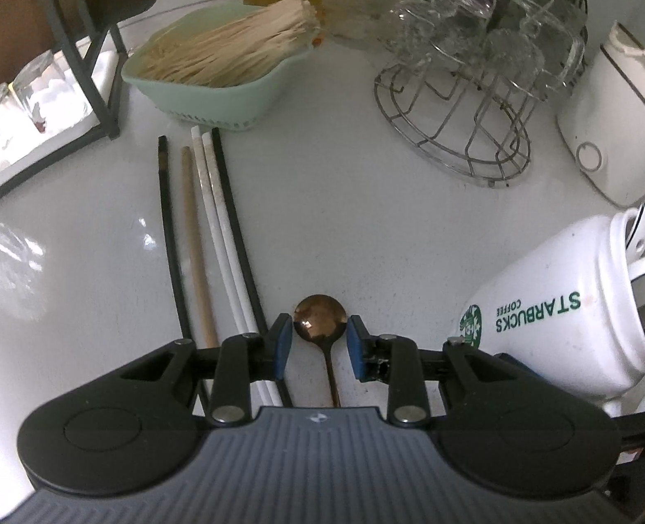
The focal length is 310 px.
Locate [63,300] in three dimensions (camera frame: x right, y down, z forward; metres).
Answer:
(-0.188, 0.030, 0.164)

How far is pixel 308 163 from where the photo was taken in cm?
21.8

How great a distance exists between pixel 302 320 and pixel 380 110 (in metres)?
0.19

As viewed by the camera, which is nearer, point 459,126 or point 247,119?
point 247,119

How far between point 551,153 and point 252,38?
321 millimetres

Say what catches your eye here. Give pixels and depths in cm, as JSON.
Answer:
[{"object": "white bench", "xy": [341, 223], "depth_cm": 20.3}]

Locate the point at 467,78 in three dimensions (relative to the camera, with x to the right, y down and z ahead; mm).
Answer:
(165, -206, 276)

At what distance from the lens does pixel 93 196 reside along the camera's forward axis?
194 mm

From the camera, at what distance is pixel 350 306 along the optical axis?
0.603 feet

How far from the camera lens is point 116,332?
16.3 cm

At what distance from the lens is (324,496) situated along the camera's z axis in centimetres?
3.9

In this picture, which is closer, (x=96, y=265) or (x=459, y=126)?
(x=96, y=265)

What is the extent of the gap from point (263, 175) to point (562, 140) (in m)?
0.36

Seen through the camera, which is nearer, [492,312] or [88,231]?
[492,312]

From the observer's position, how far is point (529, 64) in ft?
0.65

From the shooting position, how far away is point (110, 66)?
0.23 m

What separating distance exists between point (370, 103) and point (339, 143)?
2.47 inches

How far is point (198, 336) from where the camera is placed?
0.17 m
